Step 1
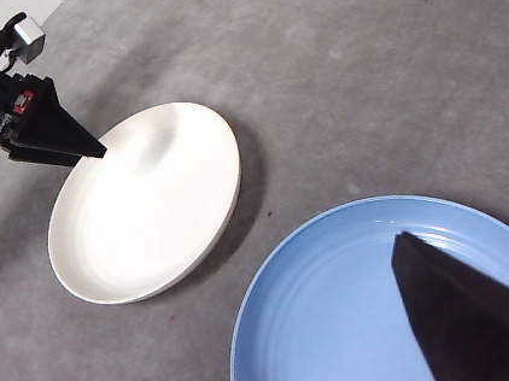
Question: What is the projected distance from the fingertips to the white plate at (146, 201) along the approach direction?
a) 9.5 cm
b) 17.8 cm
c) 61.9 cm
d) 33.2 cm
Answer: d

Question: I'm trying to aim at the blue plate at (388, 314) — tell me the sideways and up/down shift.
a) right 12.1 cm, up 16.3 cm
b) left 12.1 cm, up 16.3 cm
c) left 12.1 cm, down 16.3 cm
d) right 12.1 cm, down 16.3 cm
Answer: d

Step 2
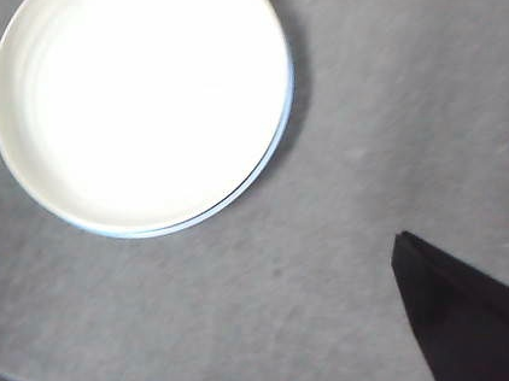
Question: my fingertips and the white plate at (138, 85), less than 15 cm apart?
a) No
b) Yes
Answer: a

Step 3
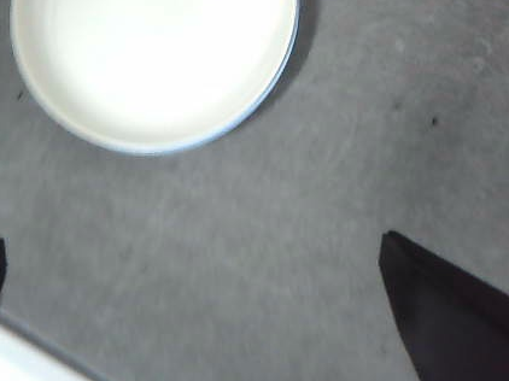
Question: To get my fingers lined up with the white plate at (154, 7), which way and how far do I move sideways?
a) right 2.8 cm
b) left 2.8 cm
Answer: b

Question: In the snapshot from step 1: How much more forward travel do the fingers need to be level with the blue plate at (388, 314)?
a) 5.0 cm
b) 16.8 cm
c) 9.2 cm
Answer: b

